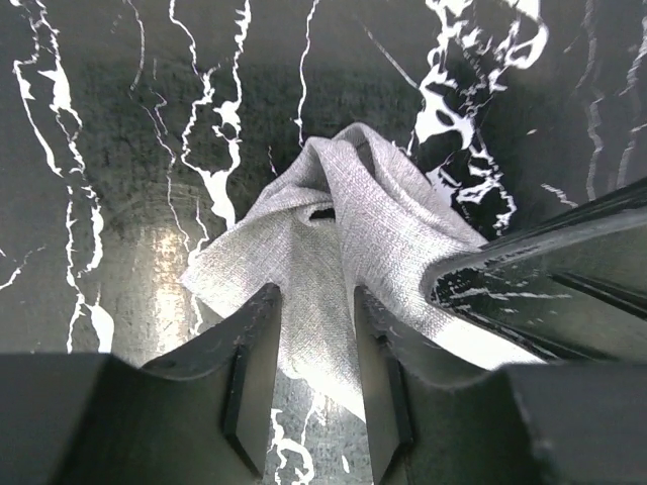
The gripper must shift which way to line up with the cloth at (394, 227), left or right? Right
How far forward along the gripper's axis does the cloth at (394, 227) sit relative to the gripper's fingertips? Around 1.0 centimetres
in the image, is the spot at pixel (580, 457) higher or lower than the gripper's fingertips Lower
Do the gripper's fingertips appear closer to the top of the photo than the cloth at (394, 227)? No
